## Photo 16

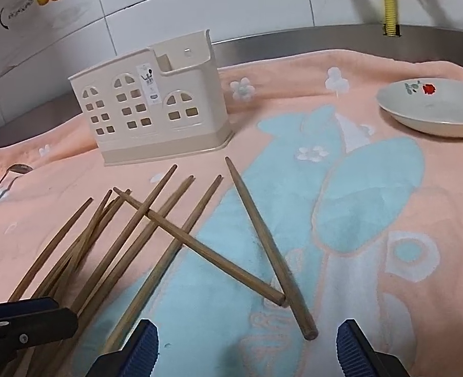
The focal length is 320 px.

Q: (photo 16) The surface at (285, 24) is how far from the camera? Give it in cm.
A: 45.2
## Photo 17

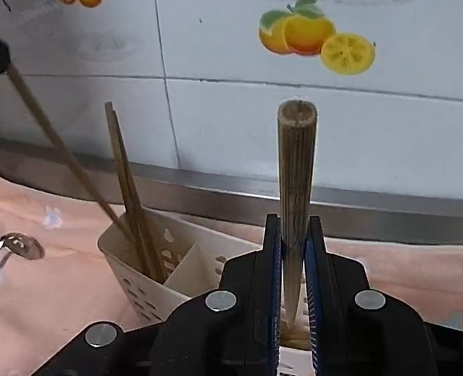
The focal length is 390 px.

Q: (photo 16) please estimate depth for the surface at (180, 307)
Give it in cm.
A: 18.8
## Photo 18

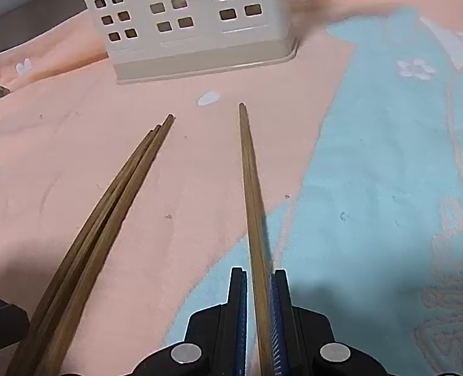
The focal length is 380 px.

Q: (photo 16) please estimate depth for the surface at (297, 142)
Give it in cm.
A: 35.5
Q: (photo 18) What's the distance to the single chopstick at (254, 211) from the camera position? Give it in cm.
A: 20.5
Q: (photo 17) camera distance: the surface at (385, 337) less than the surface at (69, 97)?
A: yes
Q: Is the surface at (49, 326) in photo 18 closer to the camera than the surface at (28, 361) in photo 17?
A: yes
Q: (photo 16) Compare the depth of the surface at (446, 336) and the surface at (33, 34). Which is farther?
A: surface at (33, 34)
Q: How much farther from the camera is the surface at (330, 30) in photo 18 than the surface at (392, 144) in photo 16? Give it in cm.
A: 5.1
